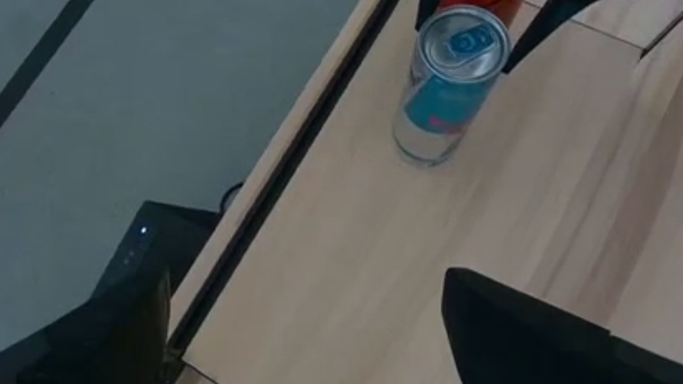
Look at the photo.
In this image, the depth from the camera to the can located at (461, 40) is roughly 308 millimetres.
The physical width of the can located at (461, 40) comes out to 47 millimetres.
